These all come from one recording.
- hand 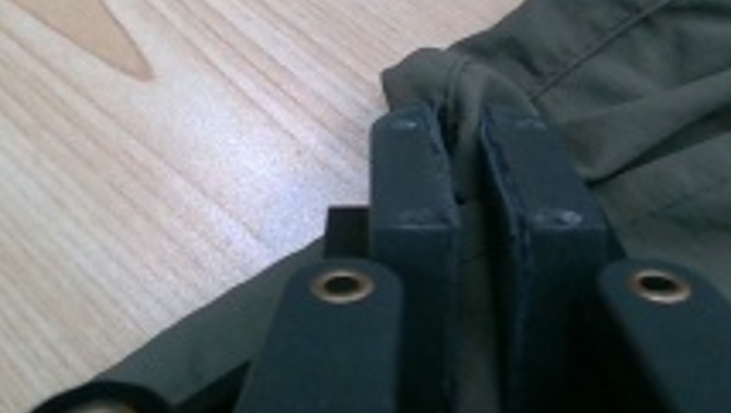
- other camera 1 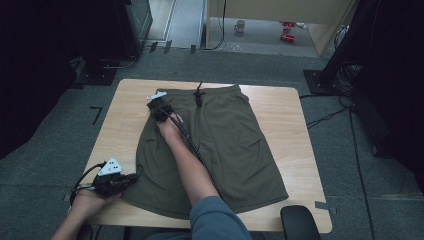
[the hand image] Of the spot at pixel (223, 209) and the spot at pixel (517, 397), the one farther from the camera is the spot at pixel (223, 209).
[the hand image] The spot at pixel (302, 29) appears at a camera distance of 13.4 centimetres.
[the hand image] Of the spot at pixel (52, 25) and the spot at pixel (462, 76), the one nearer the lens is the spot at pixel (462, 76).
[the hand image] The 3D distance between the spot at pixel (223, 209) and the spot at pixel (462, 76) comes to 4.3 centimetres.
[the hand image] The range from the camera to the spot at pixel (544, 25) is 11.8 centimetres.
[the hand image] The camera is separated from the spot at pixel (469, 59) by 11.4 centimetres.
